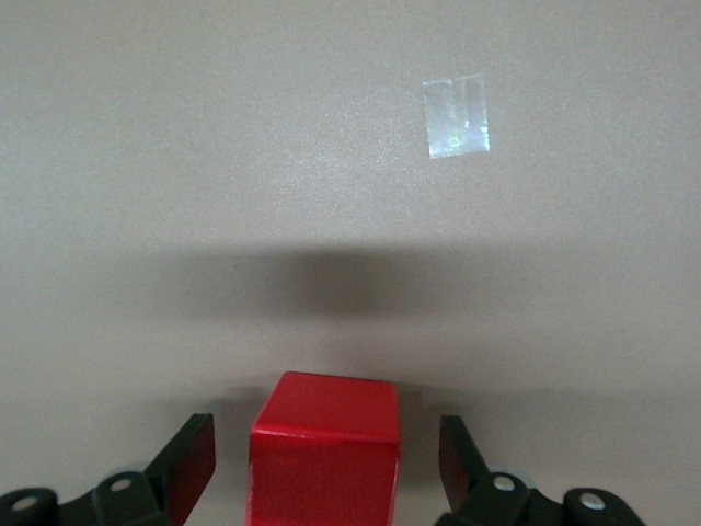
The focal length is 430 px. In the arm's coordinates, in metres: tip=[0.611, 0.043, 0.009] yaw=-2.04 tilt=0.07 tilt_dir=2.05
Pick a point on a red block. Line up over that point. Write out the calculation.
Red block: at (325, 449)
Spot straight below the gripper: (327, 428)
Offset right in the image ≈ 0.003 m
Offset up in the image ≈ 0.008 m, after correcting for the viewing angle (in raw pixels, the point is below the landing spot)
Image right, in the arm's axes = (cos(yaw), sin(yaw)) = (cos(-2.04), sin(-2.04)) = (-0.452, -0.892)
Image up, in the arm's axes = (-sin(yaw), cos(yaw)) = (0.892, -0.452)
Move = offset right × image right + offset up × image up = 0.003 × (-0.452, -0.892) + 0.008 × (0.892, -0.452) = (0.006, -0.006) m
Goal = tip + move = (0.611, 0.043) + (0.006, -0.006) = (0.617, 0.037) m
Length of the move = √(0.006² + (-0.006)²) = 0.008 m
Already lined up (within 0.02 m)? 0.008 < 0.02, so yes
